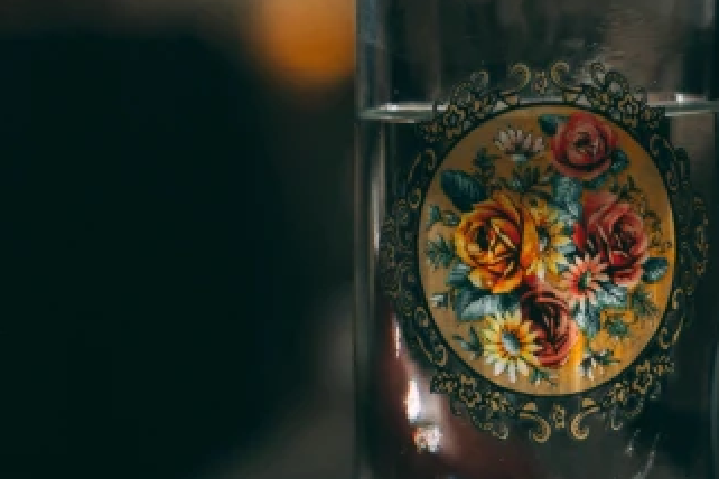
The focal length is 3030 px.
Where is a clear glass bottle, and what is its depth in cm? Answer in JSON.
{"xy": [547, 247], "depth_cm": 48.9}
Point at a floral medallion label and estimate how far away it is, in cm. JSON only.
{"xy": [547, 249], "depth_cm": 48.9}
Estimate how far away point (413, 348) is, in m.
0.495
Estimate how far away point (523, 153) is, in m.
0.489
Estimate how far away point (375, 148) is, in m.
0.503
